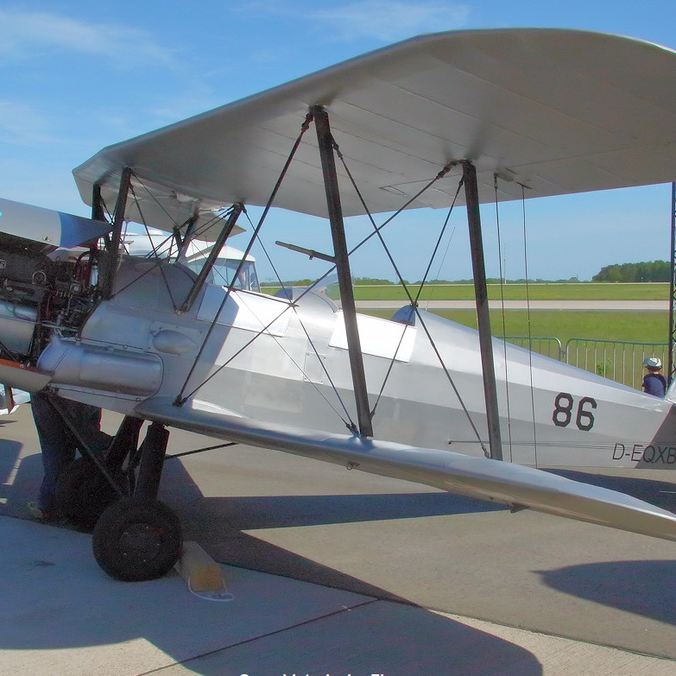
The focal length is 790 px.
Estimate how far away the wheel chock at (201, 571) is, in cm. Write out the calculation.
Edge pixels: (184, 541), (222, 601)
Real size ≈ 39.9 cm
Apparent size = √((222 − 184)² + (601 − 541)²) = 71 px
Distance = focal length × real size ÷ apparent size = 790 × 39.9 ÷ 71 = 444.0 cm
